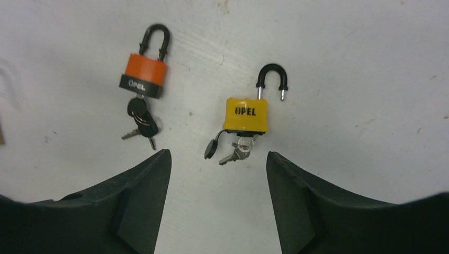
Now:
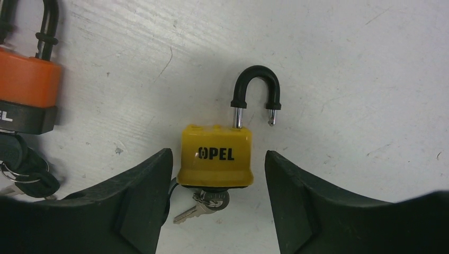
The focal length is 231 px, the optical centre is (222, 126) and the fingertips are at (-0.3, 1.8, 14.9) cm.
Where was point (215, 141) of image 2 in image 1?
[245, 104]
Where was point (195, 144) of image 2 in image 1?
[233, 105]
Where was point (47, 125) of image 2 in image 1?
[158, 94]
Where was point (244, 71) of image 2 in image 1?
[264, 66]
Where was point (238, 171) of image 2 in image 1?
[258, 122]
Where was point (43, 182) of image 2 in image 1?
[151, 128]
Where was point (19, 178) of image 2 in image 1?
[142, 122]
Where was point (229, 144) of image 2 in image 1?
[253, 106]
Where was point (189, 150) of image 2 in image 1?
[230, 109]
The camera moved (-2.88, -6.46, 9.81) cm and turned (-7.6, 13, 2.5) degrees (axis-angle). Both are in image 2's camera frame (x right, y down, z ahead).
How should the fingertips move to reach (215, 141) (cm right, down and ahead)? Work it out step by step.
Same point in image 1: (245, 104)
Lens distortion: small
With the camera's turn undone = (245, 104) rotated by (7.6, -13, -2.5) degrees = (191, 72)
Shift in y = 72 - 141 = -69 px
Pixels from centre = 72 - 126 = -54 px
Depth = (focal length · move down - pixels from centre · move ahead) / shift = (231 · (-6.46) - (-54) · 9.81) / (-69) = (-1492.26 - (-529.74)) / (-69) = -962.52 / (-69) = 13.9 cm
Right of the camera = (x - centre x) · depth / focal length = (215 - 222) · 13.9 / 231 = -0.4 cm
Down from the camera = (y - centre y) · depth / focal length = (141 - 126) · 13.9 / 231 = 0.9 cm
Offset = (right, down, depth) - fingertips = (-0.4, 0.9, 13.9) - (-0.3, 1.8, 14.9) = (-0.1, -0.9, -1.0) cm
Between the fingers? maybe
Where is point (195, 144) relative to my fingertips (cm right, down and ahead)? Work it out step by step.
Same point in image 1: (233, 105)
Lens distortion: small
With the camera's turn undone = (233, 105) rotated by (7.6, -13, -2.5) degrees = (178, 74)
Shift in y = 74 - 144 = -70 px
Pixels from centre = 74 - 126 = -52 px
Depth = (focal length · move down - pixels from centre · move ahead) / shift = (231 · (-6.46) - (-52) · 9.81) / (-70) = (-1492.26 - (-510.12)) / (-70) = -982.14 / (-70) = 14.0 cm
Right of the camera = (x - centre x) · depth / focal length = (195 - 222) · 14.0 / 231 = -1.6 cm
Down from the camera = (y - centre y) · depth / focal length = (144 - 126) · 14.0 / 231 = 1.1 cm
Offset = (right, down, depth) - fingertips = (-1.6, 1.1, 14.0) - (-0.3, 1.8, 14.9) = (-1.3, -0.7, -0.9) cm
Between the fingers? maybe
